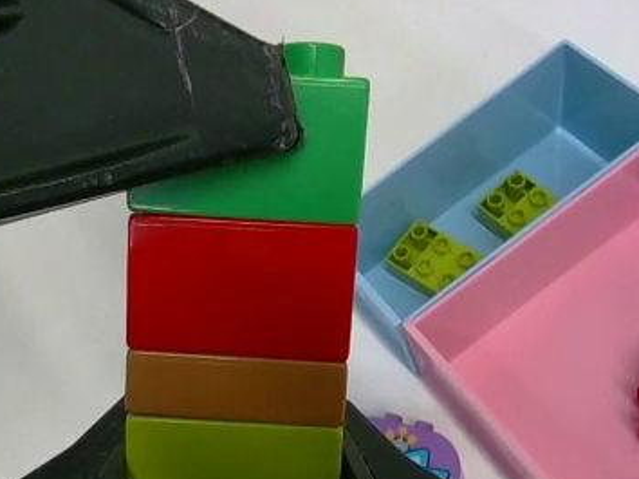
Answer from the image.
- Find the depth of the light blue bin seen at x=560, y=91. (Unit: m)
- In this image, the depth of the light blue bin seen at x=560, y=91 is roughly 0.396 m.
- Which is further off, the pink bin seen at x=560, y=324 or the lime brick seen at x=231, y=476?
- Out of the pink bin seen at x=560, y=324 and the lime brick seen at x=231, y=476, the one further from the camera is the pink bin.
- real length of the thin brown brick seen at x=235, y=387 in m?
- The true length of the thin brown brick seen at x=235, y=387, not its pixel size, is 0.032 m.
- I'm wondering how far the red brick seen at x=239, y=286 is from the pink bin seen at x=560, y=324. (Unit: m)
- The straight-line distance between the pink bin seen at x=560, y=324 and the red brick seen at x=239, y=286 is 0.323 m.
